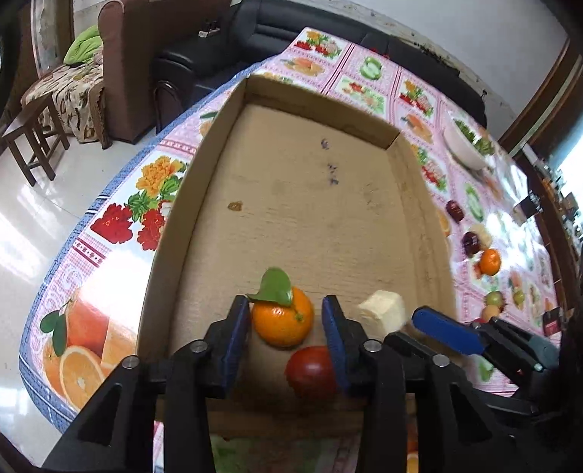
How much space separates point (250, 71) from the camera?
30.3 cm

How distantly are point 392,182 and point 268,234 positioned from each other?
0.17m

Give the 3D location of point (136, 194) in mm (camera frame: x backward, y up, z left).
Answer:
(-153, 34, 121)

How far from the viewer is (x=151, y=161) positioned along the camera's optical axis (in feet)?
0.57

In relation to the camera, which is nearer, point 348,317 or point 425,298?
point 348,317

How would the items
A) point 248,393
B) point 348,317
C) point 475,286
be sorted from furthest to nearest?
1. point 475,286
2. point 348,317
3. point 248,393

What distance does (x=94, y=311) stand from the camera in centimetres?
10.4

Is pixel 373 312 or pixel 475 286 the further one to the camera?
pixel 475 286

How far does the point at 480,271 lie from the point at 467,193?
153 millimetres

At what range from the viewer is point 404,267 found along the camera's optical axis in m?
0.19

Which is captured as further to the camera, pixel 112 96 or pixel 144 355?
pixel 112 96

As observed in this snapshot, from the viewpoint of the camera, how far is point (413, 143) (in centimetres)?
32.7

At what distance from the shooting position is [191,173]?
13.7 centimetres

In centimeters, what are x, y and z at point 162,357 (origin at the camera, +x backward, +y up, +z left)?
(-10.5, -6.8, 7.3)

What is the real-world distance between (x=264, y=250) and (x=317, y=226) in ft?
0.16

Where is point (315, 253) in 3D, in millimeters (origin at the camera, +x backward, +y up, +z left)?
(-172, -12, -18)

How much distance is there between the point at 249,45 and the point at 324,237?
1456 millimetres

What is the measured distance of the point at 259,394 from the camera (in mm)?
113

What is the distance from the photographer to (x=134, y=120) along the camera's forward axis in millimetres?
986

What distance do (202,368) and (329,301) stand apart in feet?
0.22

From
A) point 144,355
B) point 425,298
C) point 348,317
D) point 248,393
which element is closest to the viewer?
point 144,355

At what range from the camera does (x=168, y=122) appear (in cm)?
112.2

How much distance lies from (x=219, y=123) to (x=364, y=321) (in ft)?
0.61
